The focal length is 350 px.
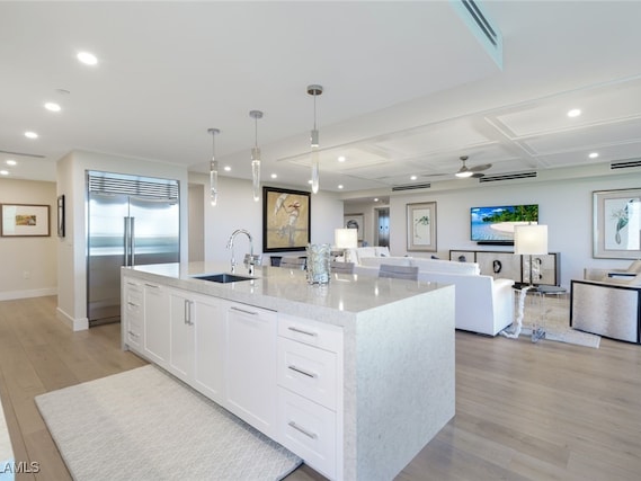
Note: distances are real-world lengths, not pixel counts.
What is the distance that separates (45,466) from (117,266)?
3.53 m

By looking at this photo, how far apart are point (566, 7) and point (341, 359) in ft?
7.33

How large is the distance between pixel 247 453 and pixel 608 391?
2.82 m

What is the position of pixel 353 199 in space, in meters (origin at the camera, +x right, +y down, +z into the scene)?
(1.02, -1.26, 10.77)

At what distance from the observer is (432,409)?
2.17 m

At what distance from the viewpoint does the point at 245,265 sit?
3.87 meters

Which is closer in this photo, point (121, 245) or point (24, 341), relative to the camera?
point (24, 341)

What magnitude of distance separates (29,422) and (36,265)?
6.18 metres

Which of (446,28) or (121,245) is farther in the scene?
(121,245)

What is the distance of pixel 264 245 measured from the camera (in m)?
8.08

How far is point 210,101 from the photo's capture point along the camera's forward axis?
9.84ft

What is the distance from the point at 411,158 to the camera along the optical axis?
5.81 meters

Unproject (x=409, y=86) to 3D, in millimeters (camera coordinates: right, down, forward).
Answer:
(667, -1155, 2585)

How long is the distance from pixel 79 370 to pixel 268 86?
10.3 ft

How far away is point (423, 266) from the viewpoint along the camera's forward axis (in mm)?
4579

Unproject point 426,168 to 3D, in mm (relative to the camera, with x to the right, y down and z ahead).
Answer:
(2058, -1400, 6704)

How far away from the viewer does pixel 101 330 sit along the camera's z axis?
4.67 metres

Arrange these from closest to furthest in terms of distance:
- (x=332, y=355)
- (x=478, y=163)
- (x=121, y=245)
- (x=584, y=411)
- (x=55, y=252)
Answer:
1. (x=332, y=355)
2. (x=584, y=411)
3. (x=121, y=245)
4. (x=478, y=163)
5. (x=55, y=252)

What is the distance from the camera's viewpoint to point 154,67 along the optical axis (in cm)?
236

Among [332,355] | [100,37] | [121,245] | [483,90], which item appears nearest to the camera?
[332,355]

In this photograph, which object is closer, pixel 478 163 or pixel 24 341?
pixel 24 341

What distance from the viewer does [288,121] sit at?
3449mm

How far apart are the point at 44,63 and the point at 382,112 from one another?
2770 millimetres
